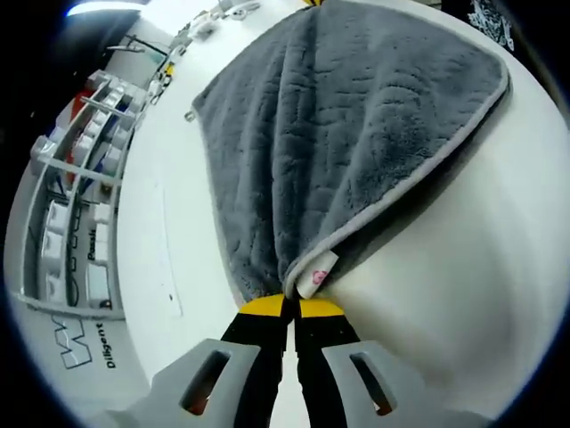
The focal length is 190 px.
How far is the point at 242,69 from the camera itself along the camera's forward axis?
185 millimetres

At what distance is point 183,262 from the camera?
21.0 centimetres

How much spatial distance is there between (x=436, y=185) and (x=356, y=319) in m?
0.097

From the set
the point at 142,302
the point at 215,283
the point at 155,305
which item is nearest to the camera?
the point at 215,283

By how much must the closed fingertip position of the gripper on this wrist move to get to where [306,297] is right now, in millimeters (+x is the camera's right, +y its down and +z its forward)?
(13, 0, -19)

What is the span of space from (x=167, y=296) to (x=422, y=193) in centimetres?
32.9

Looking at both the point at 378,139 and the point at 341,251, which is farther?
the point at 341,251

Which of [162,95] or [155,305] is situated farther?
[162,95]

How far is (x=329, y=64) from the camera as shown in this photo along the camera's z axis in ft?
0.365

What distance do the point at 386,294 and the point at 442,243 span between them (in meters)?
0.046

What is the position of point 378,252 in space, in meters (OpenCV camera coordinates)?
(0.054, 0.024, 0.103)

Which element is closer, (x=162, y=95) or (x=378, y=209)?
(x=378, y=209)

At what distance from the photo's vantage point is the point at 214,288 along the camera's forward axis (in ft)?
0.565

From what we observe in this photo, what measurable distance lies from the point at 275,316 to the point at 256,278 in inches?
1.76

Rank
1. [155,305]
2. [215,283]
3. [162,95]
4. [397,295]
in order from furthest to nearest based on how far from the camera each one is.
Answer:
[162,95], [155,305], [215,283], [397,295]

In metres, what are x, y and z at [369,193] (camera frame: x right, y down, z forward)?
(0.040, -0.010, 0.089)

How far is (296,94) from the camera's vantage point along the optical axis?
0.117m

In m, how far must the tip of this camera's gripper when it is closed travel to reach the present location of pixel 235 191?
0.084

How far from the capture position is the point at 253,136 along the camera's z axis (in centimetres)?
13.9

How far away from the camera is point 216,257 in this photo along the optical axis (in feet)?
0.579

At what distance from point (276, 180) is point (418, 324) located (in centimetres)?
13.0

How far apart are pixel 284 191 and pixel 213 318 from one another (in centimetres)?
15.6

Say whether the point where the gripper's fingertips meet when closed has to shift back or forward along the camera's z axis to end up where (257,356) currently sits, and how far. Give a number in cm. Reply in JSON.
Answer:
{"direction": "back", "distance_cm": 6.9}

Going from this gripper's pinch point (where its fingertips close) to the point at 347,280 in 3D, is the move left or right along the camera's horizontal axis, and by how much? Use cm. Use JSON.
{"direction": "right", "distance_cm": 3.9}

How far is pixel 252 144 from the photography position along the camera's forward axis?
0.138m

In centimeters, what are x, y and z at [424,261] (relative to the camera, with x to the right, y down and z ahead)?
(8.0, 2.9, 8.8)

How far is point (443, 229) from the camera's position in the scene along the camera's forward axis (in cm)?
8.5
